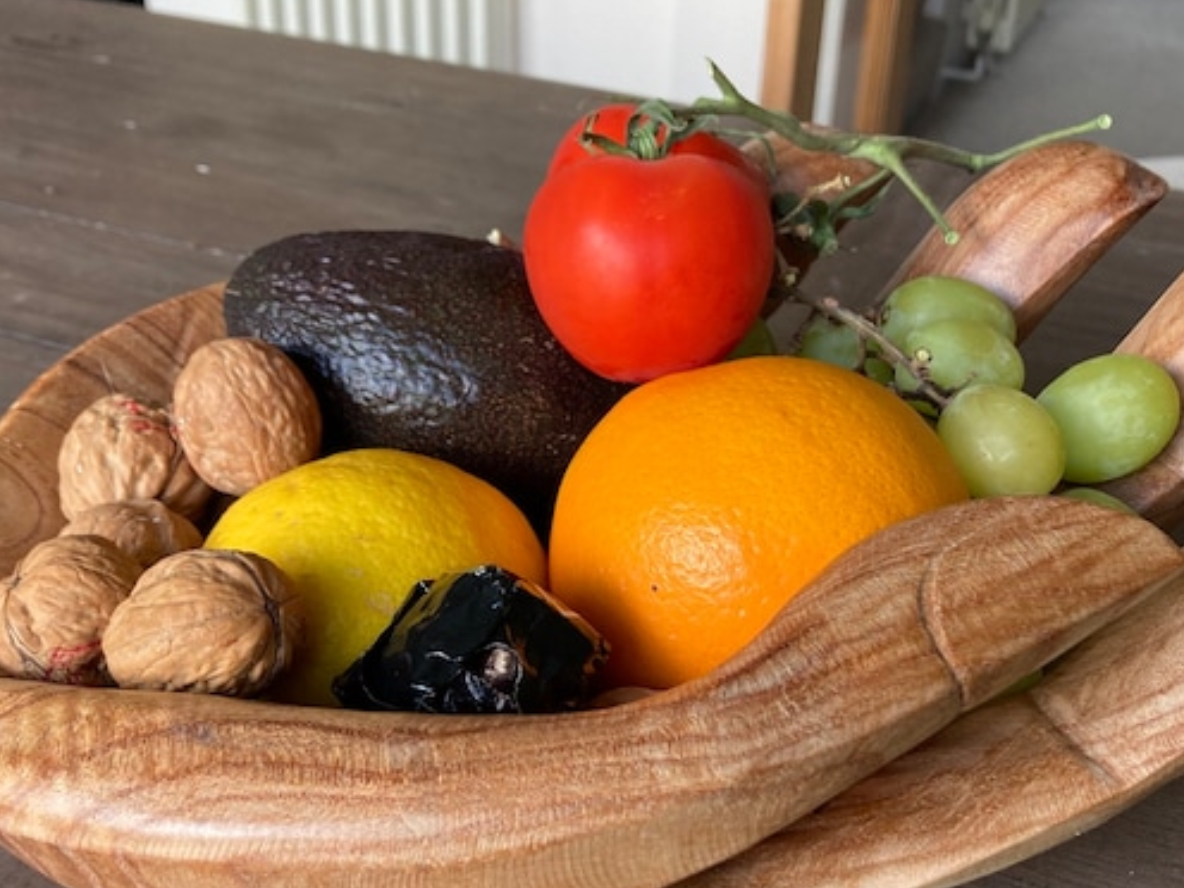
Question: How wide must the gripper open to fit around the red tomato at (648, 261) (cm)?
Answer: I'd put it at 5.6 cm.

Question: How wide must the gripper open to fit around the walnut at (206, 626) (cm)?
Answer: I'd put it at 4.0 cm.

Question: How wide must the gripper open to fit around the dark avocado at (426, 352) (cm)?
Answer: I'd put it at 5.6 cm.

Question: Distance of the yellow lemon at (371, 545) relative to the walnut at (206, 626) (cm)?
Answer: Approximately 5.6 cm.

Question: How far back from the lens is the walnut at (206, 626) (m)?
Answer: 0.424 m.

